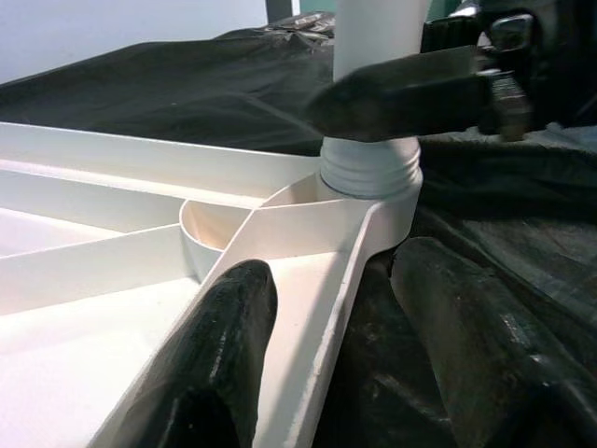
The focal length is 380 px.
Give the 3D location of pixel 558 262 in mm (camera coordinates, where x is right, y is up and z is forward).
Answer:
(117, -17, 170)

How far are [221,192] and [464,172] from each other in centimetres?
14.4

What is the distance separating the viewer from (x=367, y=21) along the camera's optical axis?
0.14 m

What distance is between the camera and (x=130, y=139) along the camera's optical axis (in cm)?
21.7

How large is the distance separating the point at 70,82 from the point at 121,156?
250 mm

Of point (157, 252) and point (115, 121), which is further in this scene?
point (115, 121)

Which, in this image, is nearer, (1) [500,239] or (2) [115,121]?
(1) [500,239]

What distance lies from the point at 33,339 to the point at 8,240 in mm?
82

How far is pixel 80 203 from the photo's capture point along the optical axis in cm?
20.7

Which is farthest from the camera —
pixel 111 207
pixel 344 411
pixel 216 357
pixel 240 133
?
pixel 240 133

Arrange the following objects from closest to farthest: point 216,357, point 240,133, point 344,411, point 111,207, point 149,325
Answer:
point 216,357 < point 344,411 < point 149,325 < point 111,207 < point 240,133

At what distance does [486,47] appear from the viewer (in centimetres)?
13.4

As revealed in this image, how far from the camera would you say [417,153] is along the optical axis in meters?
0.17

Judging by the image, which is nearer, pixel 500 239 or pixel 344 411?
pixel 344 411

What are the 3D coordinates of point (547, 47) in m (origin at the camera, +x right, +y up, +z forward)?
(0.083, 0.061, 0.127)

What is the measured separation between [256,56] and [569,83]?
0.36m

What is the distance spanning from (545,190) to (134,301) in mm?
221

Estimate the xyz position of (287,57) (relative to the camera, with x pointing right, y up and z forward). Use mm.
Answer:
(-17, 189, 421)

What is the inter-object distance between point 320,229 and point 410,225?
49 millimetres

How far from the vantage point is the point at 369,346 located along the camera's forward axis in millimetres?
141

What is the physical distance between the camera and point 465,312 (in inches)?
2.71

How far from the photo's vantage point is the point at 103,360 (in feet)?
0.47

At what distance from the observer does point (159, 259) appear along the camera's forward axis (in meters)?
0.17
